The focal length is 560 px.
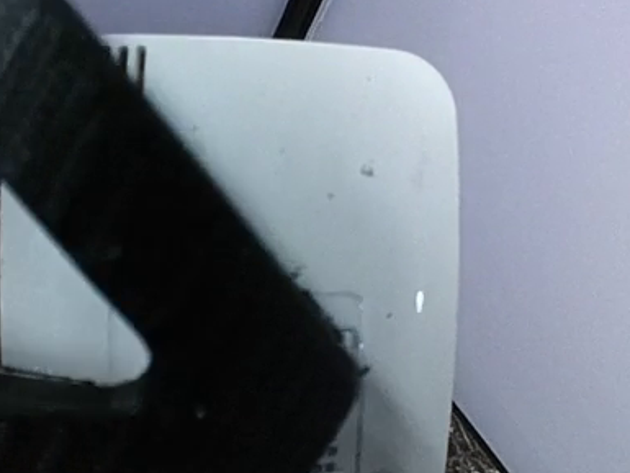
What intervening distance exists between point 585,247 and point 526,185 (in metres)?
0.090

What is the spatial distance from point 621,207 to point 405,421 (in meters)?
0.510

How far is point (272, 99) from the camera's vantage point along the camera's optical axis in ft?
0.232

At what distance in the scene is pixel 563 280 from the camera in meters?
0.549

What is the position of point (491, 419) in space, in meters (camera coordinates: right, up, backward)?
(0.215, -0.214, -0.625)

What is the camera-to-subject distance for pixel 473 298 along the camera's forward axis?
2.052 feet

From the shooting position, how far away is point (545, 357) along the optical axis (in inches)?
22.49

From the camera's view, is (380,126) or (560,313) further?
(560,313)

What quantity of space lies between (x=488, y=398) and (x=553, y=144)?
0.296m

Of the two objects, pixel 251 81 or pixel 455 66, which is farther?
pixel 455 66

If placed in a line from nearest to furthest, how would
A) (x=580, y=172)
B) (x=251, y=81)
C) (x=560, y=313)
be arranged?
(x=251, y=81) → (x=580, y=172) → (x=560, y=313)

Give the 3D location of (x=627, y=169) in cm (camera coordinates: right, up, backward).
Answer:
(30.4, 6.3, -48.6)

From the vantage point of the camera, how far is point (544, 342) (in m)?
0.572

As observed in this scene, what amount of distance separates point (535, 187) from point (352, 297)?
21.07 inches

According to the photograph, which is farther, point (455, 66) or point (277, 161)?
point (455, 66)

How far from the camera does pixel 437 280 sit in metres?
0.078

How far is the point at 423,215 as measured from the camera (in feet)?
0.252

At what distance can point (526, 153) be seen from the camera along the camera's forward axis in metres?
0.557

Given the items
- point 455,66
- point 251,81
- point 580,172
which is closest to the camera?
point 251,81

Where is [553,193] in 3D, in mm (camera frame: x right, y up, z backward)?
(247, 43, -544)

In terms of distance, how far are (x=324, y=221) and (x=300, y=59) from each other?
0.022 metres

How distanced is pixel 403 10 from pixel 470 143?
0.176 m

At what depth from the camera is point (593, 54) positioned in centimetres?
48.7
